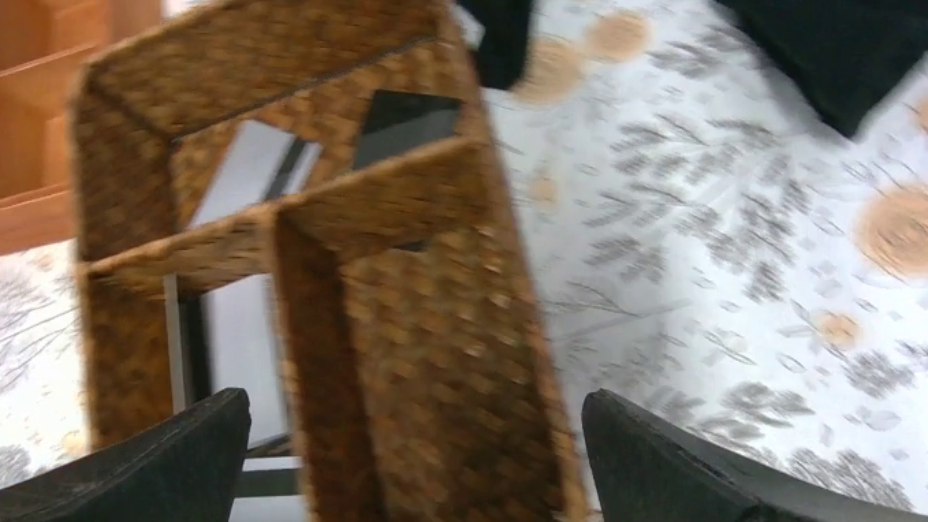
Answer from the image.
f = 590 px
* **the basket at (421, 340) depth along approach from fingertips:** 0.10 m
